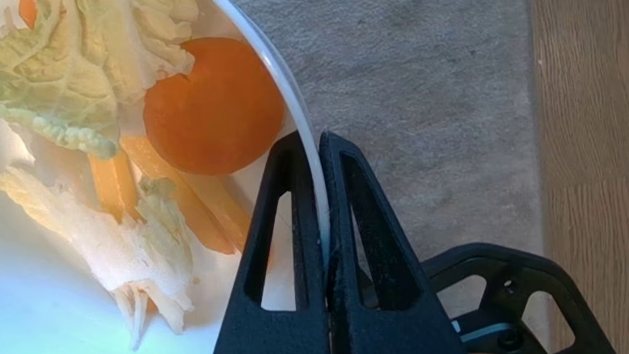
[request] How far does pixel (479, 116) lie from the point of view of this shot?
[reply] About 754 millimeters.
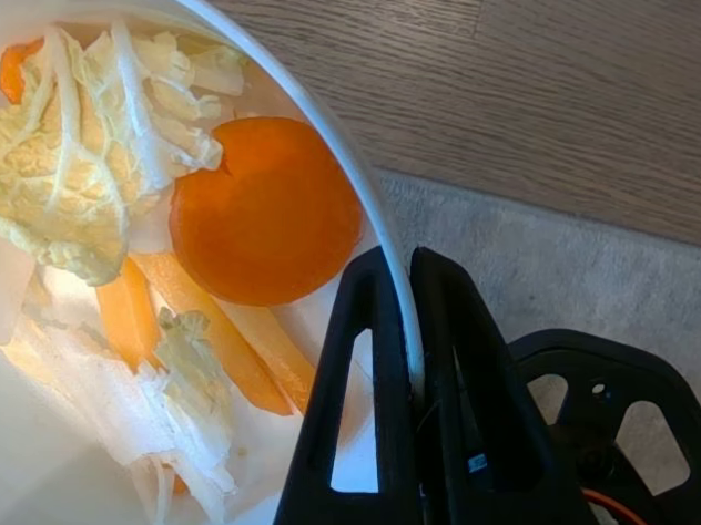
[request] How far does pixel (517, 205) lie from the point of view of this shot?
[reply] About 745 millimeters.
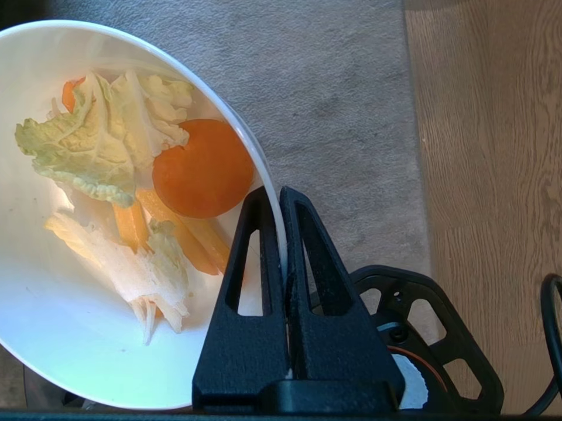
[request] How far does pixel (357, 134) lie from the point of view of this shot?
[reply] About 738 millimeters.
